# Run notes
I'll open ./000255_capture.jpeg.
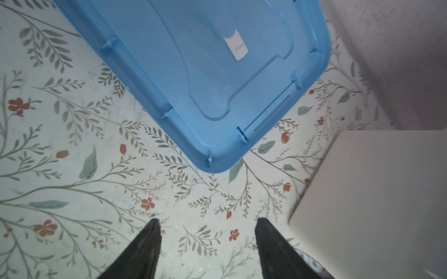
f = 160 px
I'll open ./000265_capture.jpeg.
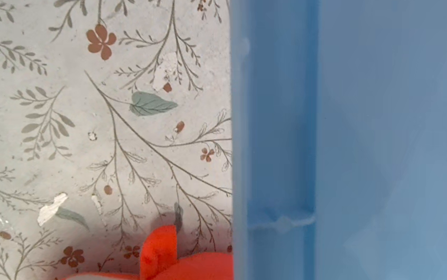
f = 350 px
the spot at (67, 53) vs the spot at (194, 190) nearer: spot at (67, 53)
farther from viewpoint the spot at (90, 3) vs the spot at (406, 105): spot at (90, 3)
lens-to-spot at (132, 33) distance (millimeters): 237
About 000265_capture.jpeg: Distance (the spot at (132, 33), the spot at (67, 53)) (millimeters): 42
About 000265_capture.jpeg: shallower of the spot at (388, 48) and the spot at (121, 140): spot at (388, 48)
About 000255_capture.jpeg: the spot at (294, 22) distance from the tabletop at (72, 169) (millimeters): 306
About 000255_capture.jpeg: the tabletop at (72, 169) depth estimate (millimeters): 151
